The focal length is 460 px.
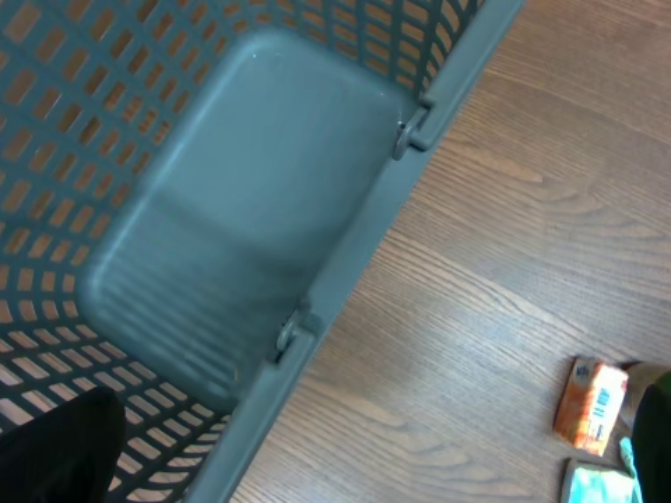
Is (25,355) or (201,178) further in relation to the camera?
(201,178)

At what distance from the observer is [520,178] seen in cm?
45.6

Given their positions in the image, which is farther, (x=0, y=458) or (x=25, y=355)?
(x=25, y=355)

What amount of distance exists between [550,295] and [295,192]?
0.27m

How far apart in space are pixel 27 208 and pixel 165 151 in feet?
0.45

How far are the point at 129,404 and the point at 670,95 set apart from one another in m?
0.58

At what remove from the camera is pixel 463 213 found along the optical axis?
45.8cm

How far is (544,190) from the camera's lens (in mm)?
450

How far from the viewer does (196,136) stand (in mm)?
480

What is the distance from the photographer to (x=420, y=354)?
443mm

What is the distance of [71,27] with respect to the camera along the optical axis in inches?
12.81

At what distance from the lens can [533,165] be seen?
1.496 ft

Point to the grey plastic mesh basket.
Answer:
(196, 210)

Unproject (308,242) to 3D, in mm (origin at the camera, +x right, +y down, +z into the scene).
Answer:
(-26, -9, 452)

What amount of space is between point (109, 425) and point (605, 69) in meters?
0.55

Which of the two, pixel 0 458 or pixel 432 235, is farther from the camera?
pixel 432 235

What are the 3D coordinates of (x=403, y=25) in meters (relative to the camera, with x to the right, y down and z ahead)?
(0.057, -0.188, 0.374)

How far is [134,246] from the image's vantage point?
470 millimetres
